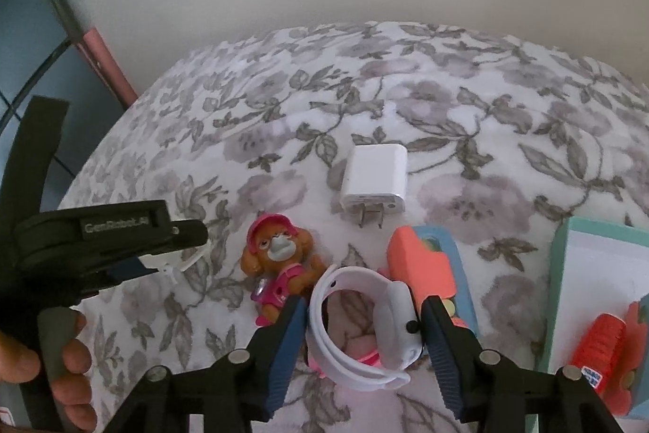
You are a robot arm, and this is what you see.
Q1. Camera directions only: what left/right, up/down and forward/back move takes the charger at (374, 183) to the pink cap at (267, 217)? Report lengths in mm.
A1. left by 65, then down by 21, then back by 8

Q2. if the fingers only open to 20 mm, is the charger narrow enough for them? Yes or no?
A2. No.

